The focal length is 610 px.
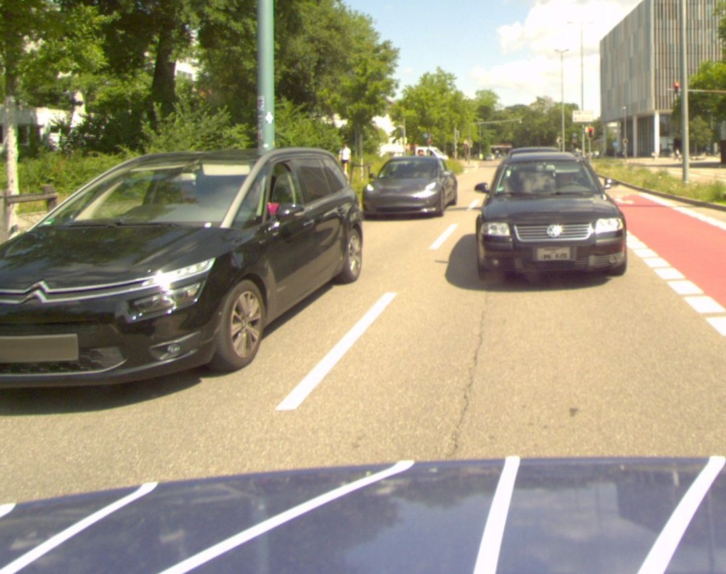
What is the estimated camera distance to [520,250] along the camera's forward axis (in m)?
6.19

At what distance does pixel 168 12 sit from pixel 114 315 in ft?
69.2

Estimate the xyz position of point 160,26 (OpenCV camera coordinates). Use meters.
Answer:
(-7.26, -9.54, 23.16)

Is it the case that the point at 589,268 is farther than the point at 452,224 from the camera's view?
No

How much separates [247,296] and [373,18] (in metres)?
54.9

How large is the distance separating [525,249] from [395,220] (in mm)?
8195

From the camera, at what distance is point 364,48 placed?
1617 inches

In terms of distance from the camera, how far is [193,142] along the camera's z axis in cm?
2383

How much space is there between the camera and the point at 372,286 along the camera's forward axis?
26.0 ft

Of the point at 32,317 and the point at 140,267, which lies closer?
the point at 32,317

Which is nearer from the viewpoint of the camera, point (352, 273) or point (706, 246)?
point (352, 273)

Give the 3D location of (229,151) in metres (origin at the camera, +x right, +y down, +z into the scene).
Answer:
(-4.94, -5.29, 24.83)

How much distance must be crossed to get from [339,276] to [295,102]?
32909mm

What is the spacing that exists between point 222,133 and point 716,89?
132 ft

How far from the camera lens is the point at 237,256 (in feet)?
16.4

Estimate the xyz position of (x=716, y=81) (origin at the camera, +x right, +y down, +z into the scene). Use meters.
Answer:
(28.58, -16.09, 42.59)

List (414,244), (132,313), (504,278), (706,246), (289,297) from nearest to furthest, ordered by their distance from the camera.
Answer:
(132,313) → (289,297) → (504,278) → (706,246) → (414,244)

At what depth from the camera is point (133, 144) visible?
2457 centimetres

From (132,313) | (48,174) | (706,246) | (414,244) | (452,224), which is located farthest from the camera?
(48,174)

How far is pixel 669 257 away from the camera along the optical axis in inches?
313

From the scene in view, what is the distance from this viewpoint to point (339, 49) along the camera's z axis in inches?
1398

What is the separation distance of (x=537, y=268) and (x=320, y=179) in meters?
2.63

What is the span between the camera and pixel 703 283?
6449 mm
